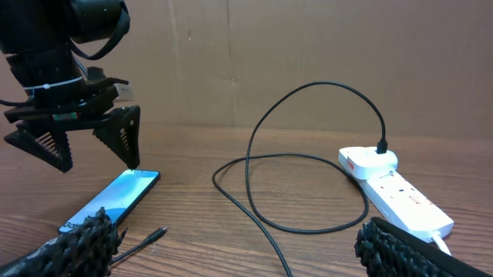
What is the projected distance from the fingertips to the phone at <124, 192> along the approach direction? about 25.9 cm
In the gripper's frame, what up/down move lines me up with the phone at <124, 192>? down 18.0 cm
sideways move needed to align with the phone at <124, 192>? left 19.7 cm
